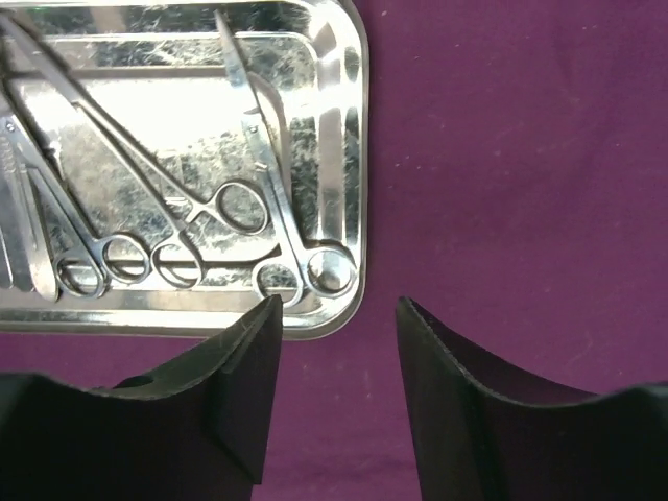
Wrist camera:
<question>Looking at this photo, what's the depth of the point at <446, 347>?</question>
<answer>95 mm</answer>
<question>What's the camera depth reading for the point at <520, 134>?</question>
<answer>182 mm</answer>
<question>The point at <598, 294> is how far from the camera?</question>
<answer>206 mm</answer>
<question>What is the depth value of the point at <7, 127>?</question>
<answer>190 mm</answer>
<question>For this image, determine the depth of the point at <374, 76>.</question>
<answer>177 mm</answer>
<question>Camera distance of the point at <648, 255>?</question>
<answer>198 mm</answer>
